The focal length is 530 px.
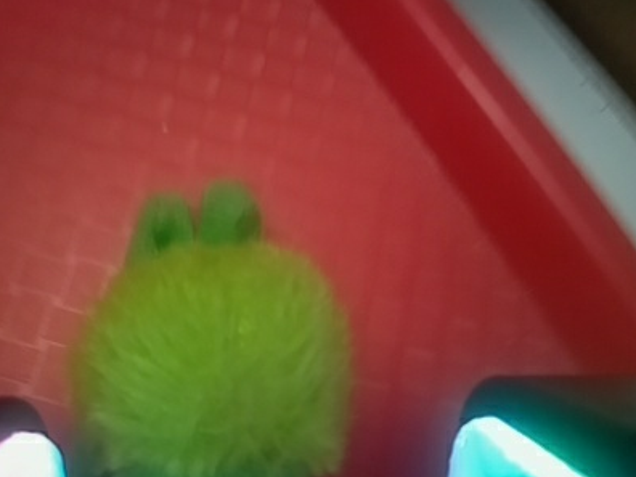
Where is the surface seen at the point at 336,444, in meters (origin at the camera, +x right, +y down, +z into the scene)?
(0.003, 0.028, 0.073)

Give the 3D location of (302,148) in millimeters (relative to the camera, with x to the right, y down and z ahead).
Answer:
(-3, -19, 114)

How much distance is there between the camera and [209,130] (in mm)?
110

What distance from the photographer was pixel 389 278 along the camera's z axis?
0.361ft

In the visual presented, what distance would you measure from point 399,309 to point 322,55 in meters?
0.060

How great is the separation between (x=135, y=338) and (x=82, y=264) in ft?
0.115

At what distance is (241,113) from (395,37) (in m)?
0.037

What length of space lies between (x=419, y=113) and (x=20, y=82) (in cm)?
8.6

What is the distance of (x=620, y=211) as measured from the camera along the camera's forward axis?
0.435 feet

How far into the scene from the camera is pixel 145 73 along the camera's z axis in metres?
0.111

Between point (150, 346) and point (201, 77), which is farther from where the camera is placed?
point (201, 77)

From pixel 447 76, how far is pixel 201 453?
3.36 inches

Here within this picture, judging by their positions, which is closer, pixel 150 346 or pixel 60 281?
pixel 150 346

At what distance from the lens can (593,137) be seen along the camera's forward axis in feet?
0.450

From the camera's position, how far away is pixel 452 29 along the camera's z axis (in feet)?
0.361

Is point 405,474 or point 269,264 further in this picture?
point 405,474

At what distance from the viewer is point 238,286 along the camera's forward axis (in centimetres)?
7.5

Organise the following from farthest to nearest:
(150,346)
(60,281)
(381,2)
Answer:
(381,2)
(60,281)
(150,346)

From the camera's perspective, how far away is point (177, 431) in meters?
0.065

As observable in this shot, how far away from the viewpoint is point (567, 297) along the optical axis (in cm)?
11.1

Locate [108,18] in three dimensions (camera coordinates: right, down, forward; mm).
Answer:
(-46, -50, 112)

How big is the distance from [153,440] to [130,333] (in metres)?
0.014

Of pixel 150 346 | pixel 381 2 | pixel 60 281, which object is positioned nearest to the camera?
pixel 150 346
